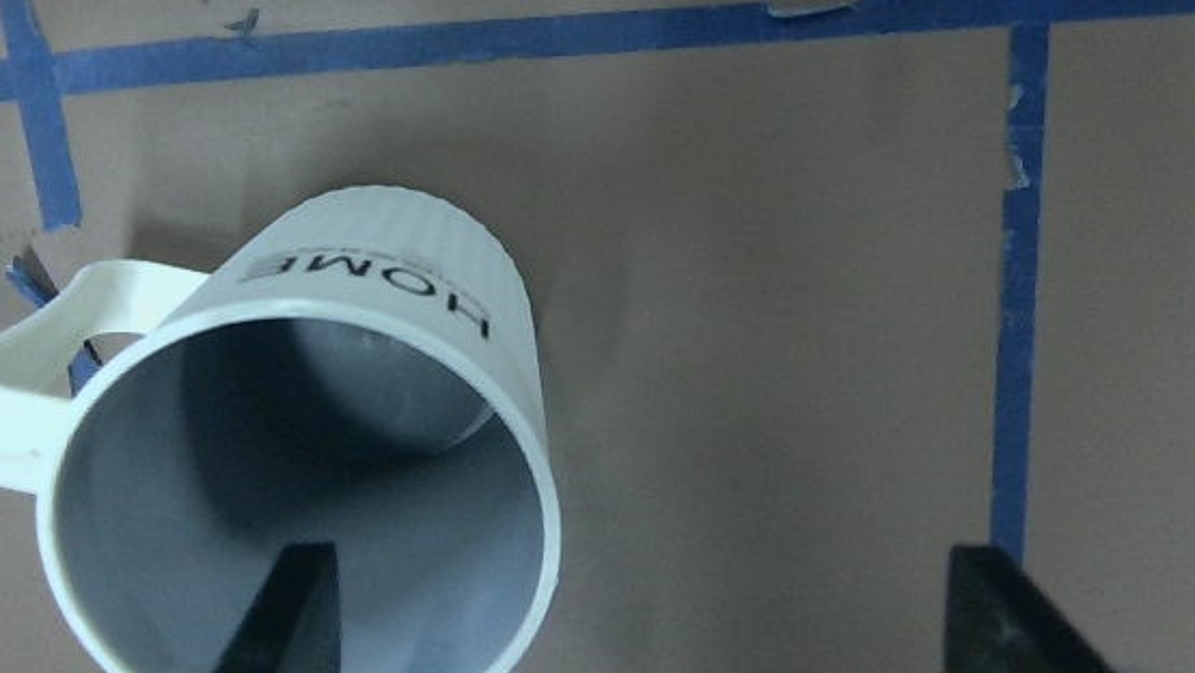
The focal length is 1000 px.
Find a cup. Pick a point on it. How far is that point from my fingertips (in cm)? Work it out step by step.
Where the fingertips would meet: pixel (635, 569), depth ≈ 16.0 cm
Cup: pixel (333, 389), depth ≈ 25.8 cm
Ahead = object depth - fingertip depth = 25.8 - 16.0 = 9.8 cm
Right of the fingertips ≈ -7.0 cm
Down from the fingertips ≈ -1.1 cm
Straight-line distance = √(ahead² + right² + down²) = √(9.8² + (-7.0)² + (-1.1)²) = 12.1 cm
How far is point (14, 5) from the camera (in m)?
0.233
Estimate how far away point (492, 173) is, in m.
0.247
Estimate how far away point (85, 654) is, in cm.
27.5
